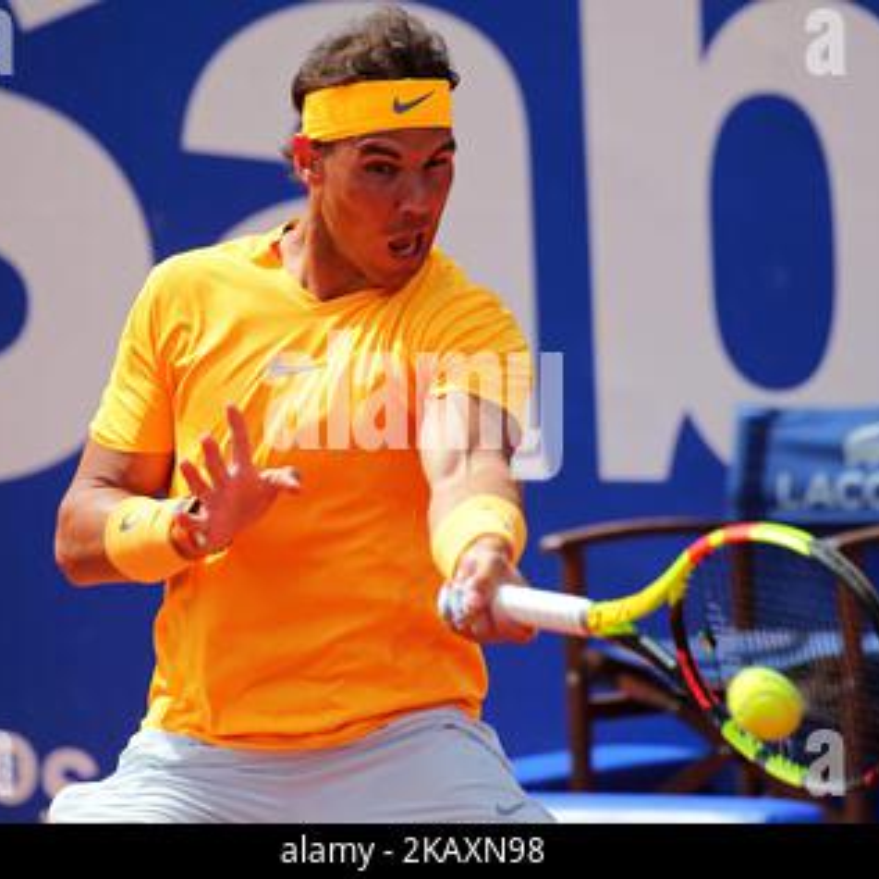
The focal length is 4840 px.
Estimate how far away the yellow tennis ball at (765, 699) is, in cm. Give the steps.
Endpoints: (725, 704), (806, 704)
True size ≈ 10.7 cm
Apparent size = 806 − 725 = 81 px
Depth = focal length × true size / apparent size = 4840 × 10.7 / 81 = 639.4 cm
